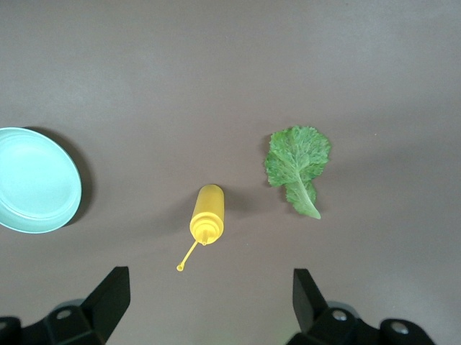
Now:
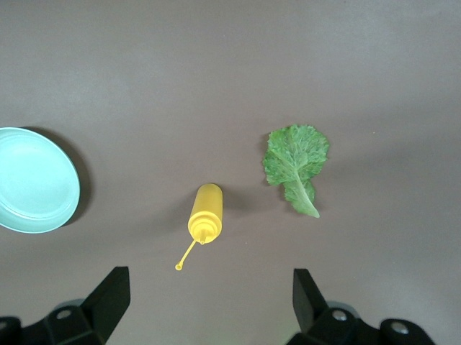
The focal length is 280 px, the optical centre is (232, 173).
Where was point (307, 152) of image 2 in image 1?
[309, 153]
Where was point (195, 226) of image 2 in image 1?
[197, 227]
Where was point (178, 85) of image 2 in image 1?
[181, 86]
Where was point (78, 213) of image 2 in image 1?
[79, 214]
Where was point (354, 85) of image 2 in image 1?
[356, 87]
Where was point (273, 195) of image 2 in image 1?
[274, 197]
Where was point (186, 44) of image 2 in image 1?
[189, 45]
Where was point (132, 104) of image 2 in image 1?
[135, 105]
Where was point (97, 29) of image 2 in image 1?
[100, 30]
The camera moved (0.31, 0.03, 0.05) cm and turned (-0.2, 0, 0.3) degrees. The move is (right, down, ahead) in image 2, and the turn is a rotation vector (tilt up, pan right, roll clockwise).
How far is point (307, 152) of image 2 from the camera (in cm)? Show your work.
Match in image 1: (309, 153)
Lens distortion: small
Corrected for the turn = (309, 153) rotated by (0.2, 0, -0.3) degrees = (309, 152)
Parallax in x = 309 - 307 = 2 px, too small to triangulate
Depth by eye ≈ 48.5 cm
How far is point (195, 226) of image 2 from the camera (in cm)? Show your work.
Match in image 1: (197, 227)
Lens distortion: small
Corrected for the turn = (197, 227) rotated by (0.2, 0, -0.3) degrees = (197, 226)
Parallax in x = 197 - 195 = 2 px, too small to triangulate
Depth by eye ≈ 38.1 cm
